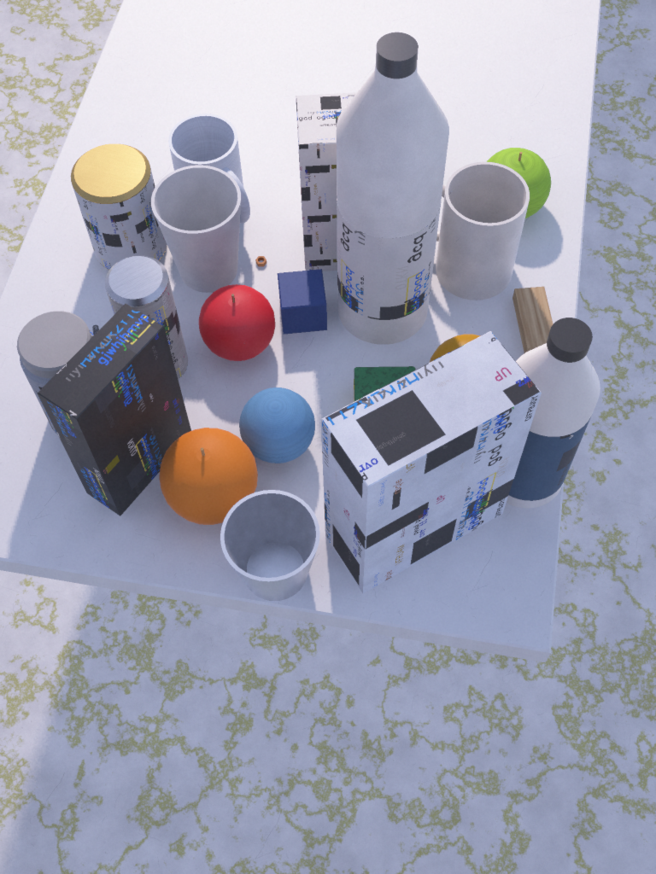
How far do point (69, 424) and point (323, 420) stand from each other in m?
0.201

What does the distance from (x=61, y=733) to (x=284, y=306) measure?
2.706 ft

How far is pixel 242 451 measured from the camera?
2.799ft

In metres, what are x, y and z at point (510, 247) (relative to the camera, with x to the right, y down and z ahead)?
(0.168, -0.175, 0.947)

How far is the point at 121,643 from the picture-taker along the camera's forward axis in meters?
1.531

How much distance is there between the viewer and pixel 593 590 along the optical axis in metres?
1.562

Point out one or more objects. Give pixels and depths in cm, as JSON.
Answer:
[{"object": "cube", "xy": [302, 301], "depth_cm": 95.3}, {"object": "cup", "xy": [271, 542], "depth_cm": 87.8}]

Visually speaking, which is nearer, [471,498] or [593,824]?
[471,498]

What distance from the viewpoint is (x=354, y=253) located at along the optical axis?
2.888ft

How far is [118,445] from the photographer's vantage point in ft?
2.704

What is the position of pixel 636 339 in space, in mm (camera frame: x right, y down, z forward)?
(537, -170, 1784)

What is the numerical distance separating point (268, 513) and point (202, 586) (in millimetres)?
88

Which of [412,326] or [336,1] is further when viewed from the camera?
[336,1]

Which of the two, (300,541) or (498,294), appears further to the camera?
(498,294)

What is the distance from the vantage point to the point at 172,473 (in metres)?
0.841

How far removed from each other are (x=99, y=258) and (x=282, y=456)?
0.992 feet

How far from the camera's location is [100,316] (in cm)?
100.1

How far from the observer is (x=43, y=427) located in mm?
941
